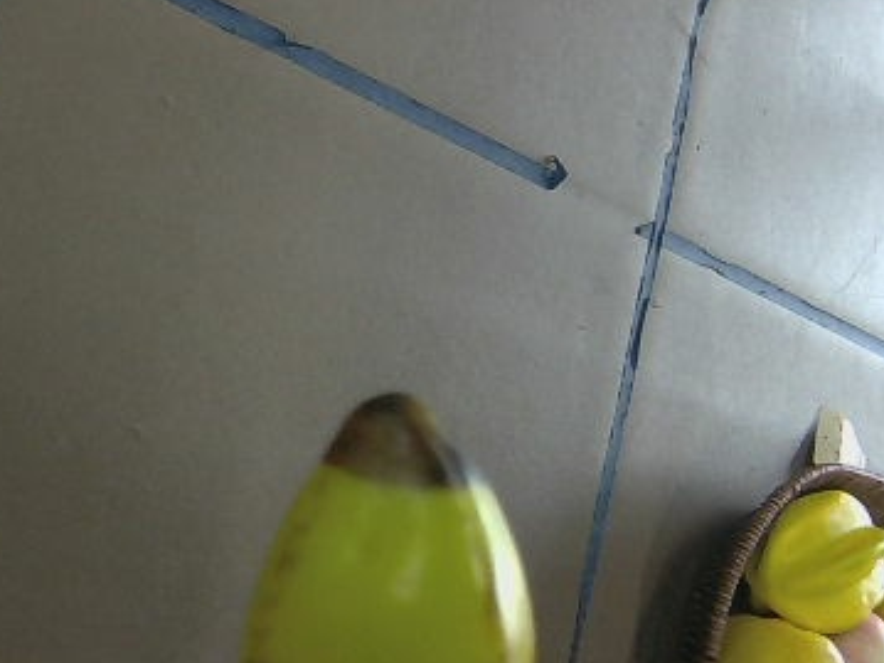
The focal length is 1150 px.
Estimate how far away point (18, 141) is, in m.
0.396
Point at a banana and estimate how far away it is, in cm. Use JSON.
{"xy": [390, 632], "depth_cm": 23.6}
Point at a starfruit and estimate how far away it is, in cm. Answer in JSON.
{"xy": [823, 573], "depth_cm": 61.2}
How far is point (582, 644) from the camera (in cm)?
58.7
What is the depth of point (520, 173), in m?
0.554
